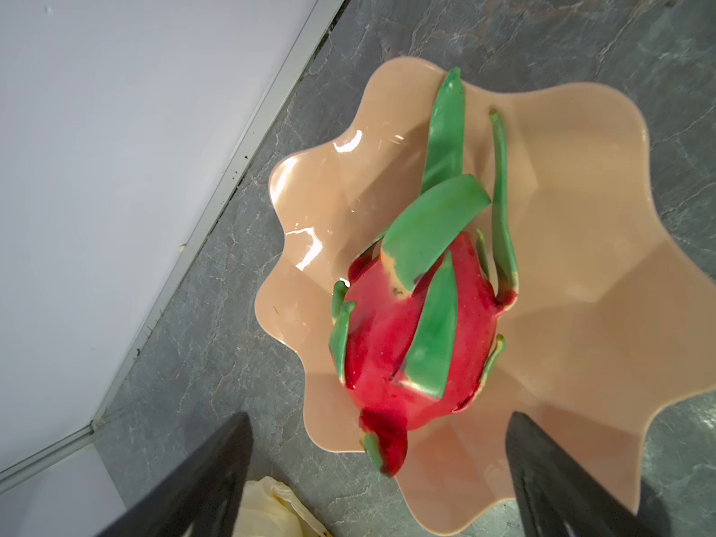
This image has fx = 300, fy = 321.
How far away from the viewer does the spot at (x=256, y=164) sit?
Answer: 29.8 cm
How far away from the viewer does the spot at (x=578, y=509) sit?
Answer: 6.1 cm
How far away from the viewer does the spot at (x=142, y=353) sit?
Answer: 50.3 cm
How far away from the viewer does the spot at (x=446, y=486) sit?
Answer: 20.3 cm
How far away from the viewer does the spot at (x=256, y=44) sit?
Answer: 25.8 cm
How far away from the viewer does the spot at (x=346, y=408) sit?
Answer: 23.6 cm
